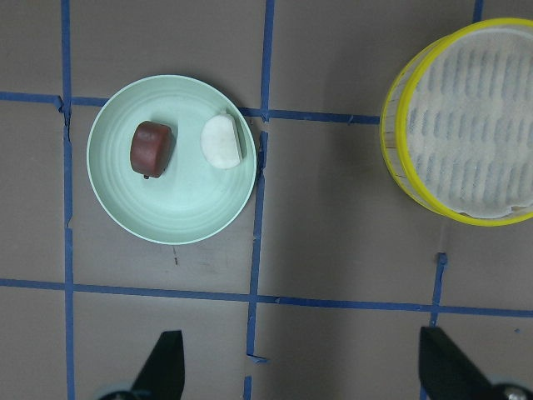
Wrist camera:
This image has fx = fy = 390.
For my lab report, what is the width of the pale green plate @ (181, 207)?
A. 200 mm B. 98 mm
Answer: A.
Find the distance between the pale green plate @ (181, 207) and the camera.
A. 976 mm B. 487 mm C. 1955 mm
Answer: B.
